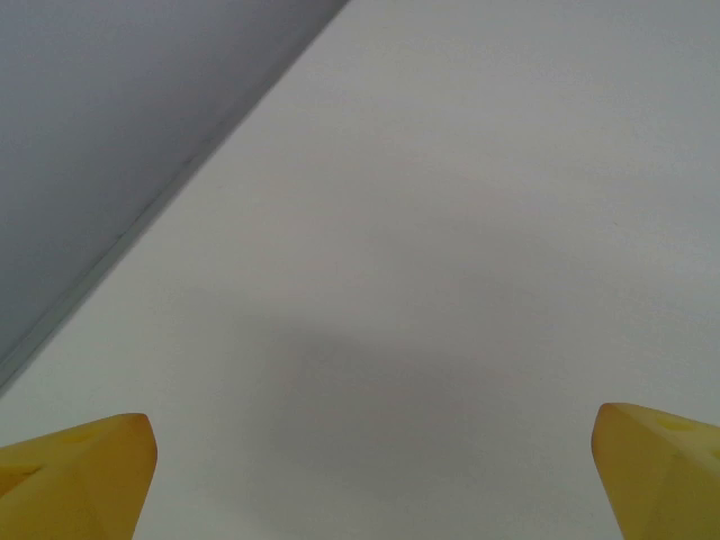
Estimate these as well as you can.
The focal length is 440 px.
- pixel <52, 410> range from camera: 183 mm
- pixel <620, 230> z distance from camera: 224 mm
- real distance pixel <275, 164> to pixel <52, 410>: 160 mm
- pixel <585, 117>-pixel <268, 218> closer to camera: pixel <268, 218>
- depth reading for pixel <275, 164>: 253 mm
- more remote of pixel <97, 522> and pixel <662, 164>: pixel <662, 164>
